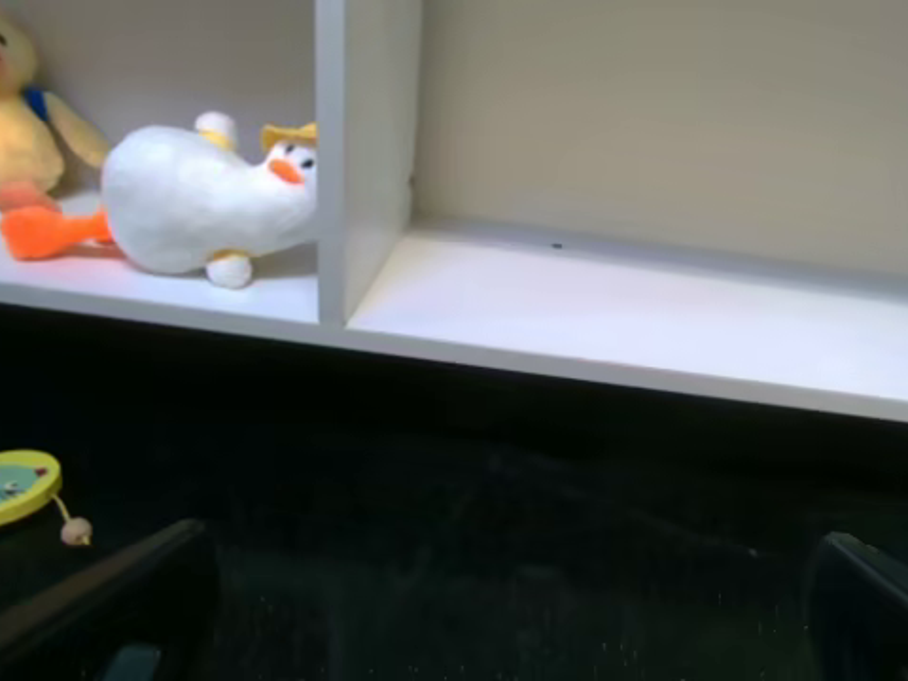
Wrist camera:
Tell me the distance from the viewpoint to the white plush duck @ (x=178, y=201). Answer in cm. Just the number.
30.4
